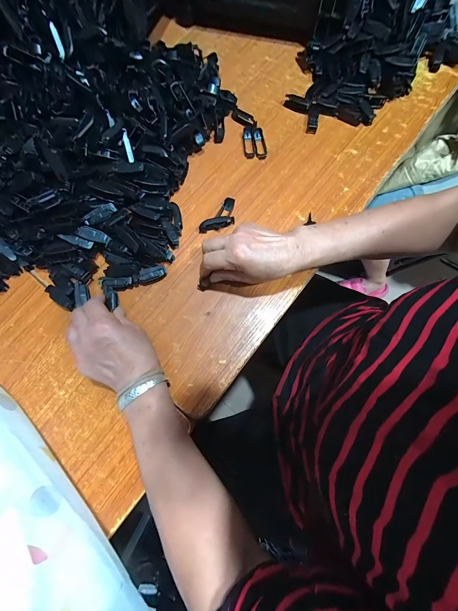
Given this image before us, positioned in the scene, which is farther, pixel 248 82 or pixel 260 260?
pixel 248 82

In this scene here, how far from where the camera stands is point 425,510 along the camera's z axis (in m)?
0.16

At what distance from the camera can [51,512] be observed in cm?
27.8

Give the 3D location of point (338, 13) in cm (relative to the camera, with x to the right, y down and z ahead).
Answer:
(19.1, -51.1, 44.2)

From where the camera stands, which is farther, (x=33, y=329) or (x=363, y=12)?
(x=363, y=12)

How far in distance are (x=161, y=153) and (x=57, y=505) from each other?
0.47 m

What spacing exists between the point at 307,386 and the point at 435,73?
1.971 ft

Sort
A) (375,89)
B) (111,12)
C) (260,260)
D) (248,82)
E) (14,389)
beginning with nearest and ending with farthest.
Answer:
(260,260) → (14,389) → (111,12) → (375,89) → (248,82)

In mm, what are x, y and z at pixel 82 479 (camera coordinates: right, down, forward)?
(-184, 220, 318)

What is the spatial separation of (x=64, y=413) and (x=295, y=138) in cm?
56.1

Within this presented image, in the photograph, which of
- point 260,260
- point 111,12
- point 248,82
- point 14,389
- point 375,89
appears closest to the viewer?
point 260,260

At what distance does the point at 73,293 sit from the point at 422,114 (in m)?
0.65

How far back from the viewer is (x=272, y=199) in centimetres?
41.0

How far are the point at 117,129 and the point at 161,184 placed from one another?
0.10 metres

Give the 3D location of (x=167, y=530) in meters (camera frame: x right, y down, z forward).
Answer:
(-0.059, 0.214, 0.239)

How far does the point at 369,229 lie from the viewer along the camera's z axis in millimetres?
309

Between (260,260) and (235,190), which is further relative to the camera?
(235,190)

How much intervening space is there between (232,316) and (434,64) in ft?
1.92

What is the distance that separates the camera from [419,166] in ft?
1.83

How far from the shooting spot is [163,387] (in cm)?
29.3

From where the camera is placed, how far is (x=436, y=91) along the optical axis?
0.45m

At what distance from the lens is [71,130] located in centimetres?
38.6

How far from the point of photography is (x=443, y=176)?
0.55m
